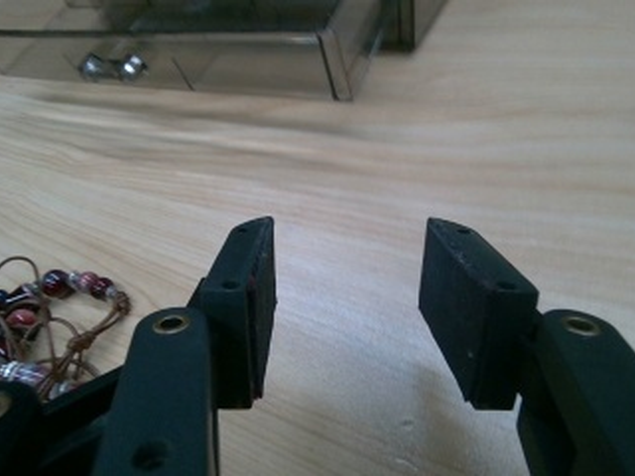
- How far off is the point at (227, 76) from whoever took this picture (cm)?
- 17.9 centimeters
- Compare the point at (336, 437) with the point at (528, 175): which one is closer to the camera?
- the point at (336, 437)
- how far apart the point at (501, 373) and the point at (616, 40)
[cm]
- 20.3 centimeters
